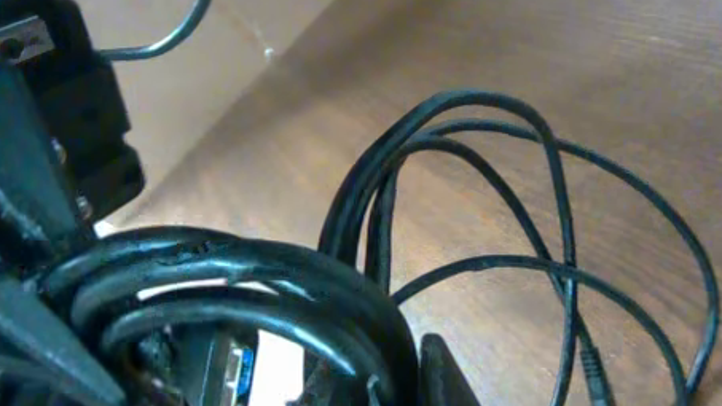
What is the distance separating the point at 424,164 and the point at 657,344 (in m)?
0.270

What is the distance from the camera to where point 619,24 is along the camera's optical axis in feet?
1.418

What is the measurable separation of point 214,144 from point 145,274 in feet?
2.654

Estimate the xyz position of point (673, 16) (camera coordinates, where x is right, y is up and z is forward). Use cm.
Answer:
(25.9, 15.4, 39.9)

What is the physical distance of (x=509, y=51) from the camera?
0.511 meters

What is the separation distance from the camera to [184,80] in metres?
0.862

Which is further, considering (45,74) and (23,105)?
(45,74)

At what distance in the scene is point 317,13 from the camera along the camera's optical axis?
0.907 metres

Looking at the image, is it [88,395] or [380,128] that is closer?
[88,395]

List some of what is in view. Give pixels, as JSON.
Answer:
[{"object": "blue-tongued USB plug", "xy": [223, 371]}]

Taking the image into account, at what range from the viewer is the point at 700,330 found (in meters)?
0.270

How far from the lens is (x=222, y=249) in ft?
0.307

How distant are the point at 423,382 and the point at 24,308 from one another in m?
0.080

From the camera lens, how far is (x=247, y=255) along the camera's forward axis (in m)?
0.092

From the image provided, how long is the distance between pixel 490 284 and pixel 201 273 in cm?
30.9

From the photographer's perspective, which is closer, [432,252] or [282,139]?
[432,252]

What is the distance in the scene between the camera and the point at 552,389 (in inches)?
12.04

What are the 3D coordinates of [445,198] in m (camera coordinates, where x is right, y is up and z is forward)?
(0.075, 0.005, 0.454)
